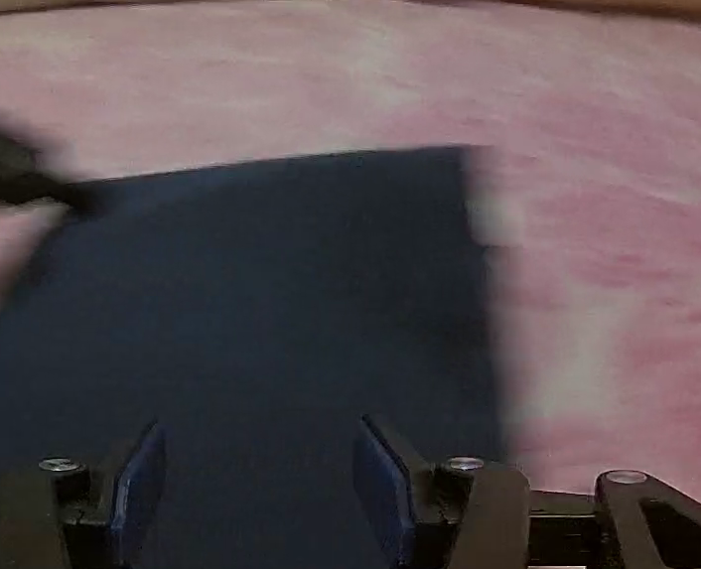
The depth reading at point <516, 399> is 278 millimetres.
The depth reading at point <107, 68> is 608 millimetres.
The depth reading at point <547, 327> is 312 millimetres.
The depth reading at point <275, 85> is 546 millimetres.
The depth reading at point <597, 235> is 367 millimetres.
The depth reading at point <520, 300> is 327 millimetres.
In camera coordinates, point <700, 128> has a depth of 467 millimetres.
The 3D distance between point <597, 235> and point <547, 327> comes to 81 millimetres.
